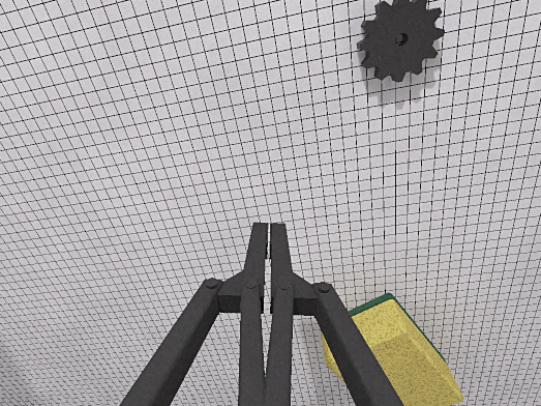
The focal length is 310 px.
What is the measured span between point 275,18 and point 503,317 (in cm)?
29.5

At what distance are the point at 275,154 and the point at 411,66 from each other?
0.090 m

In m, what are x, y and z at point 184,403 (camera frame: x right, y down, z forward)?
(-0.098, 0.226, 0.353)

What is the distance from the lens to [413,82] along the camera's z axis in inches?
6.95

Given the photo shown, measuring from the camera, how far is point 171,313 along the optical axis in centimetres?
28.0

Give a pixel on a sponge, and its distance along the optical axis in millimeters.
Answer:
(402, 355), 238 millimeters

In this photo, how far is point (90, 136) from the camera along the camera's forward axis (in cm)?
19.8

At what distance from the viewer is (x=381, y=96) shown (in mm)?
181

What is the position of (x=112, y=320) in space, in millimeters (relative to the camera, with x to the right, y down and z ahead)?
(-148, 109, 287)

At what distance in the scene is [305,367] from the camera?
312mm

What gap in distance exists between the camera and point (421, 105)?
0.600ft

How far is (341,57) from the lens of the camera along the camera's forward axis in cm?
17.1

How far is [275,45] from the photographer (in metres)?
0.168

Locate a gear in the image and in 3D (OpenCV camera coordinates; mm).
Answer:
(412, 32), at (72, -87, 157)

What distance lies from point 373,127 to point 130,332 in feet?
0.923
